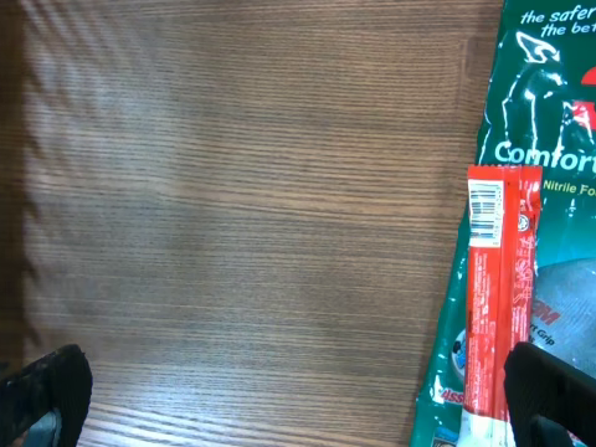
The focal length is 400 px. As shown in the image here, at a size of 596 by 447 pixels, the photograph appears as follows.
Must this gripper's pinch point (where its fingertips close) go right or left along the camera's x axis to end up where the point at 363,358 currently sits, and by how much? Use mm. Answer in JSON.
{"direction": "right", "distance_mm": 36}

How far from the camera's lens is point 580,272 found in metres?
0.185

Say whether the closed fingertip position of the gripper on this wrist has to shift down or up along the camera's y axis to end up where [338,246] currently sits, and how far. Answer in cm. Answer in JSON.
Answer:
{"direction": "up", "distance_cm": 2.2}

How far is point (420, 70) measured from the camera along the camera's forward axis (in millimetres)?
209

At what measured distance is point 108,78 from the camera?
0.225 m

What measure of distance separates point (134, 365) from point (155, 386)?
1.7 centimetres

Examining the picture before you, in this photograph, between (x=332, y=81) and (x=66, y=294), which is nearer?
(x=332, y=81)

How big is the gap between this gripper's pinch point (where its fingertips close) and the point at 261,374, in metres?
0.142

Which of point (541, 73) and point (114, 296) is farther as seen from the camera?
point (114, 296)

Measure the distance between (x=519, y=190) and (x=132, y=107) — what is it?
0.206m

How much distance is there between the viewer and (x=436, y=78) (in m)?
0.208

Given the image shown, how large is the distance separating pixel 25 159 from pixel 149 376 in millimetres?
145

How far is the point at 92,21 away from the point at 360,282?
207 millimetres

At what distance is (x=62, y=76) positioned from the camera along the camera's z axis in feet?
0.747

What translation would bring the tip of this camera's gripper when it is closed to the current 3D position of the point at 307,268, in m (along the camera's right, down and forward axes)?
(0.005, -0.009, 0.125)

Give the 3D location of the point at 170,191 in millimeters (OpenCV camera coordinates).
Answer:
(-71, -18, 225)

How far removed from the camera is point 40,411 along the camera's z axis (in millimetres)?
74

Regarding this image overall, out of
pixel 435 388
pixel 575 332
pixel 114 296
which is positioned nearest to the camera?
pixel 575 332

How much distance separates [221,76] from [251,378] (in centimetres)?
16.8

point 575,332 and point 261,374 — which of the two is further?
point 261,374

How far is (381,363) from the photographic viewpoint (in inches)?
8.64

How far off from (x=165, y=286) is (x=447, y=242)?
157 millimetres

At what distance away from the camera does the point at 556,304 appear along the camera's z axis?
0.189m

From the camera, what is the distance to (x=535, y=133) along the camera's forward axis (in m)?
0.189

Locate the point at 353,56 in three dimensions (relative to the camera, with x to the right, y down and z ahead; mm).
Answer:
(29, -88, 212)

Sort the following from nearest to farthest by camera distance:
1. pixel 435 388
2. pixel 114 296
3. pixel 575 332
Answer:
pixel 575 332 → pixel 435 388 → pixel 114 296

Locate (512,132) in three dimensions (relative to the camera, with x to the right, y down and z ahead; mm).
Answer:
(104, -44, 193)
